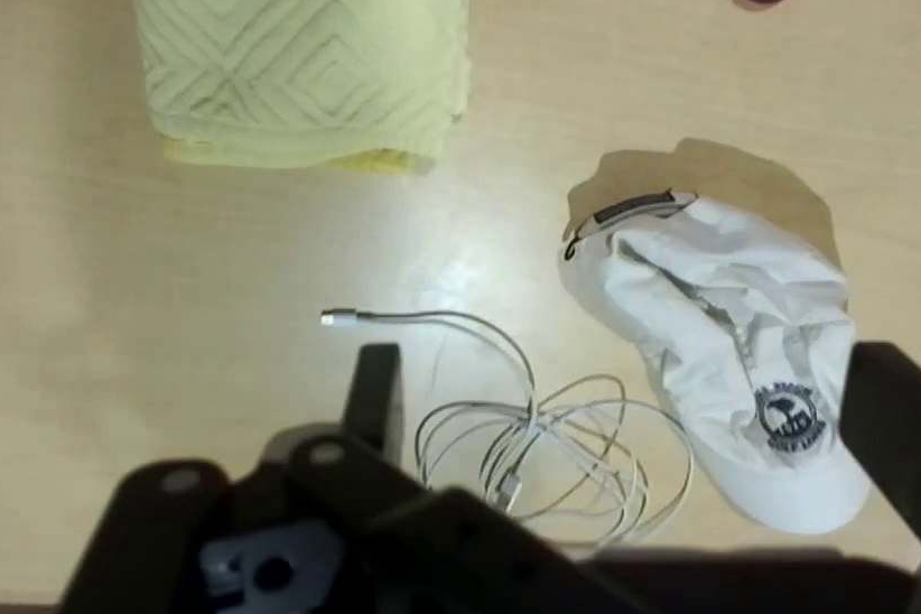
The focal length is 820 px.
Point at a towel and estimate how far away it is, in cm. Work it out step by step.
Pixel: (299, 11)
Opposite edges: (137, 31), (467, 31)
Apparent span = 467 - 137 = 330 px
Actual span ≈ 16.8 cm
Depth = focal length × actual span / apparent span = 820 × 16.8 / 330 = 41.7 cm
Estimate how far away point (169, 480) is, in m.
0.107
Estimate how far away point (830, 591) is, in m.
0.091
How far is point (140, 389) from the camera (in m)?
0.533
